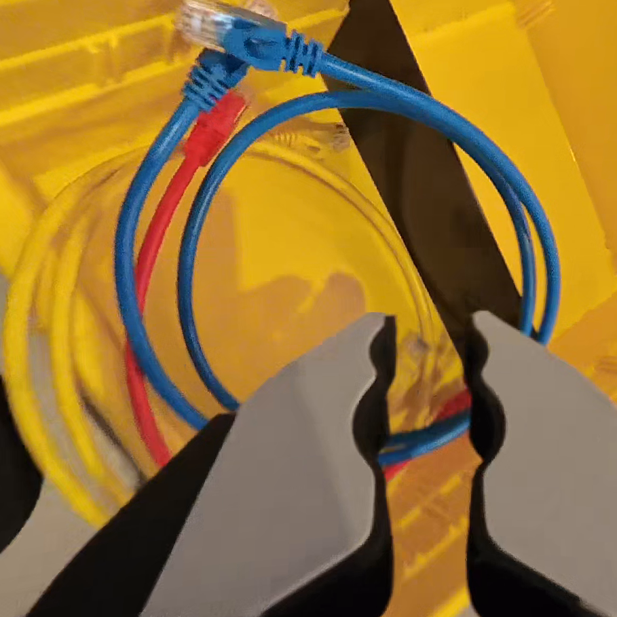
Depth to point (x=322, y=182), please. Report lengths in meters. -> About 0.272 meters from the camera.
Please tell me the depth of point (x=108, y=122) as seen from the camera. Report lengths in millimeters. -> Maybe 229 millimeters.
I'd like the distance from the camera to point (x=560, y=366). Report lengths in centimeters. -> 9.9 centimeters from the camera.
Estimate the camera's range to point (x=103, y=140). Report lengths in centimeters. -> It's 24.0 centimeters away.
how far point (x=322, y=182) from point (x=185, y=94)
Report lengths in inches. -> Around 4.0 inches, point to point.
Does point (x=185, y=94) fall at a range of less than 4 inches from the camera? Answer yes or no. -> no
